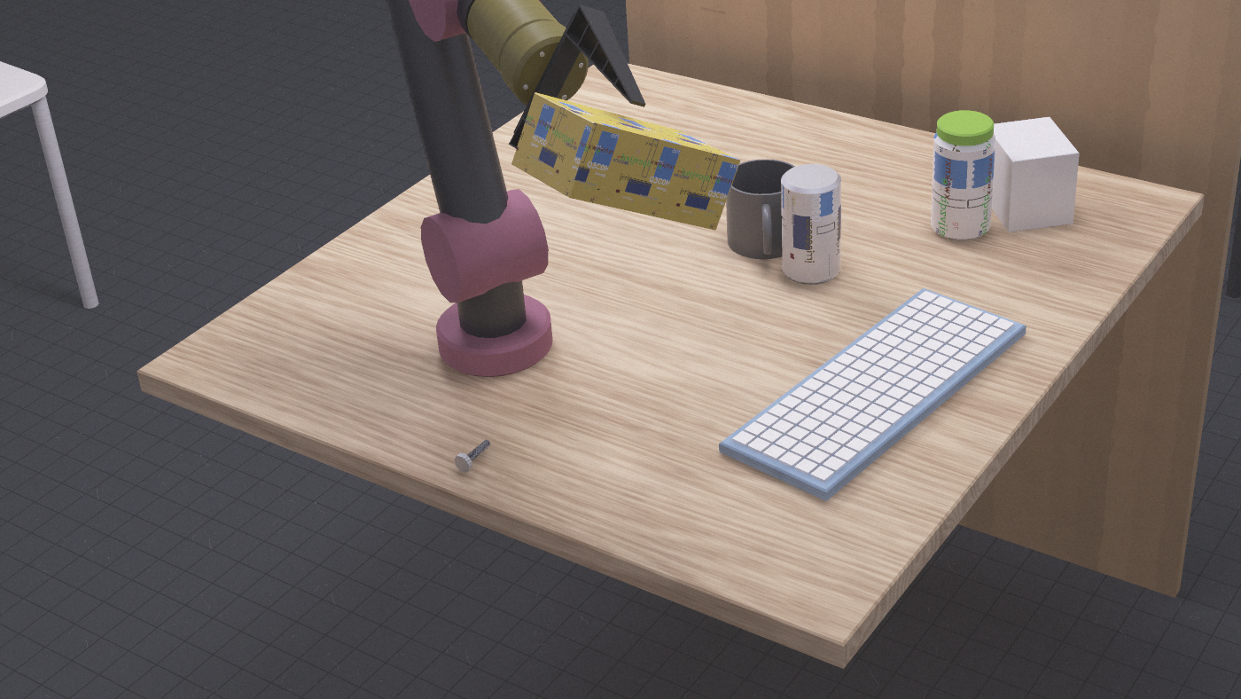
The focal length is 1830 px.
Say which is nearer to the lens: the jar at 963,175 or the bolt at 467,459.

The bolt is closer to the camera.

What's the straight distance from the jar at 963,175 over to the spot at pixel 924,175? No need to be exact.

Just about 0.2m.

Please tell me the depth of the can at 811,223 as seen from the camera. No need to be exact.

Roughly 2.0m from the viewpoint.

